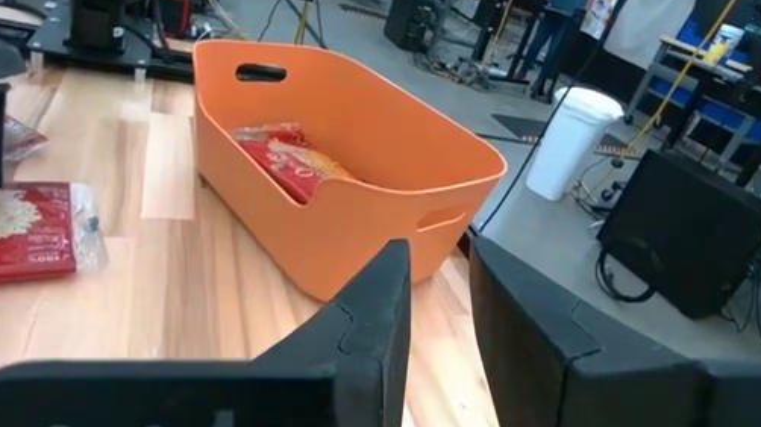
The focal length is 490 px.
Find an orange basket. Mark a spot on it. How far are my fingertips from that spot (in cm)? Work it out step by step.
Where the fingertips would meet: at (445, 255), depth ≈ 10.9 cm
Orange basket: at (426, 168), depth ≈ 48.0 cm
Ahead = object depth - fingertip depth = 48.0 - 10.9 = 37.1 cm
Right of the fingertips ≈ 1.8 cm
Down from the fingertips ≈ -2.1 cm
Straight-line distance = sqrt(ahead^2 + right^2 + down^2) = sqrt(37.1^2 + 1.8^2 + (-2.1)^2) = 37.2 cm
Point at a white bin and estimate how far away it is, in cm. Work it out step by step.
Pixel: (588, 111)
Edge pixels: (547, 128), (588, 155)
Size in pixels = sqrt((588 - 547)^2 + (155 - 128)^2) = 49 px
True size ≈ 26.1 cm
Distance = focal length * true size / size in pixels = 490 * 26.1 / 49 = 261.0 cm
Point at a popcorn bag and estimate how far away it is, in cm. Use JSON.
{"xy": [12, 235], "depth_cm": 33.1}
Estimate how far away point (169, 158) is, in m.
0.483
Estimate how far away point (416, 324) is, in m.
0.387
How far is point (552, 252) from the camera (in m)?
2.254
